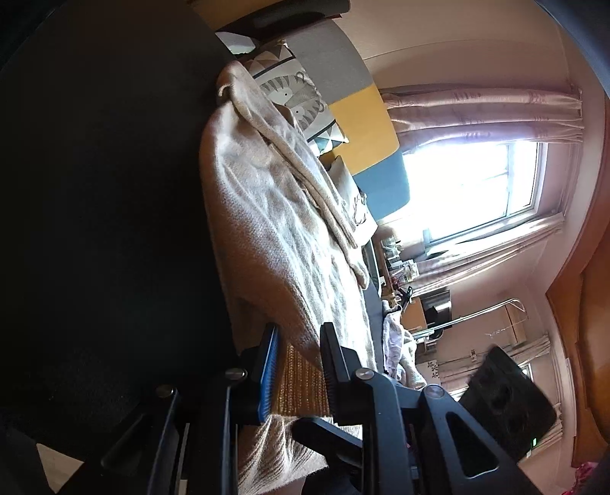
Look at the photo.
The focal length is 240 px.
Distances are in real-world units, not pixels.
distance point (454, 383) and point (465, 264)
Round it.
1.91 m
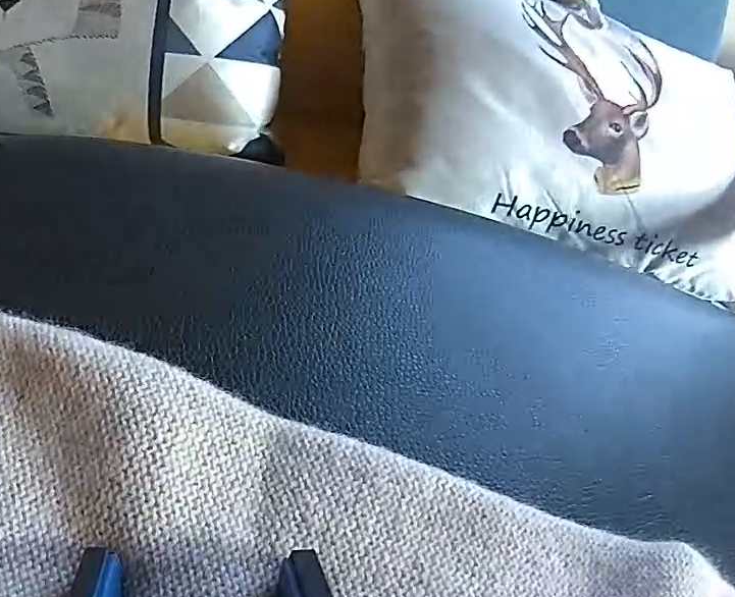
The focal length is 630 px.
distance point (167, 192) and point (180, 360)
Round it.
0.09 m
